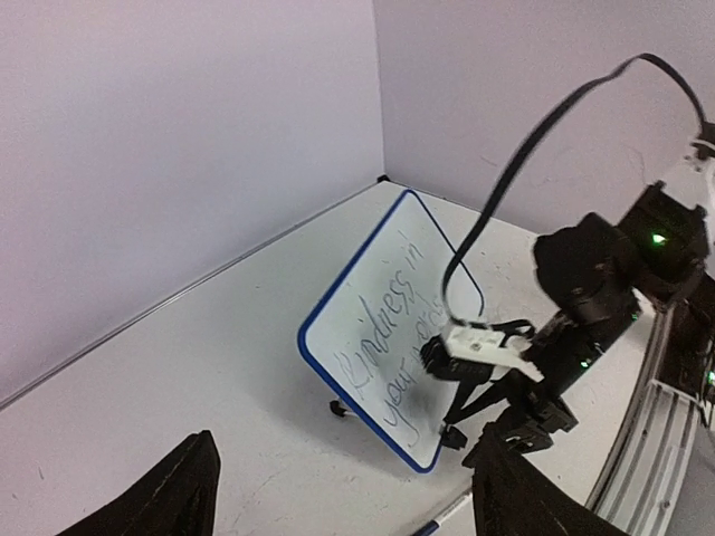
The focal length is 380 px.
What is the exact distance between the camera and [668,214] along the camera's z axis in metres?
0.200

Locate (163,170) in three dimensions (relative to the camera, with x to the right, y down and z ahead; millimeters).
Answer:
(-319, -157, 594)

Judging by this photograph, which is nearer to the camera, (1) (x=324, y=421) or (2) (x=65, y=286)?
(1) (x=324, y=421)

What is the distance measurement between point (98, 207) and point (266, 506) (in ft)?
1.694

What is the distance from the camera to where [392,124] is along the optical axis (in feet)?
2.952

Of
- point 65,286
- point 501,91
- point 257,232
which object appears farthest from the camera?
point 257,232

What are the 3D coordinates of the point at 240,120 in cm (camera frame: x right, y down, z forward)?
(-20.0, -26.3, 65.9)

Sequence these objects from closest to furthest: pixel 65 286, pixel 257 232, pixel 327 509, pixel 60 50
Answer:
pixel 327 509, pixel 60 50, pixel 65 286, pixel 257 232

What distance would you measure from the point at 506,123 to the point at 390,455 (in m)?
0.638

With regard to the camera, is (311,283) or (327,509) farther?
(311,283)

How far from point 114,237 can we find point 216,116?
10.99 inches

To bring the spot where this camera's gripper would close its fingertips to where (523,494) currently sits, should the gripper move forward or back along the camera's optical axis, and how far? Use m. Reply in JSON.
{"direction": "back", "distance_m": 0.031}

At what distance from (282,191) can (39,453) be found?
2.230 feet

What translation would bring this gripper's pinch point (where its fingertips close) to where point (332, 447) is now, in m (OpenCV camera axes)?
(-0.019, 0.167, 0.317)

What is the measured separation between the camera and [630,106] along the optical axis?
0.487 meters

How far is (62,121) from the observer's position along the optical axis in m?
0.438

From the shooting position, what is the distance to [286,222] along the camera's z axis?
0.838 m

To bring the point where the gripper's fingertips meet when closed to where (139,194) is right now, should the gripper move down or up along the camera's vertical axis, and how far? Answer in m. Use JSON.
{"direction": "up", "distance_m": 0.165}

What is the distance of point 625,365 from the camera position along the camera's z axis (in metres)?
0.436

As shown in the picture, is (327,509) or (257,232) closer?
(327,509)

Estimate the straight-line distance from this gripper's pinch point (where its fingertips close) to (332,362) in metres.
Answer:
0.218

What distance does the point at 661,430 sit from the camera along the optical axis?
33.1 centimetres

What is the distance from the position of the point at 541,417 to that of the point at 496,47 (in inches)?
25.91

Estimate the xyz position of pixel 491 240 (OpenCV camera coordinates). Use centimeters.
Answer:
(28.2, -4.0, 71.4)

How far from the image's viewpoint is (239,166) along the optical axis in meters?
0.700

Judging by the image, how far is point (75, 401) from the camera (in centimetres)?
47.4

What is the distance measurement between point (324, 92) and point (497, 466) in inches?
31.71
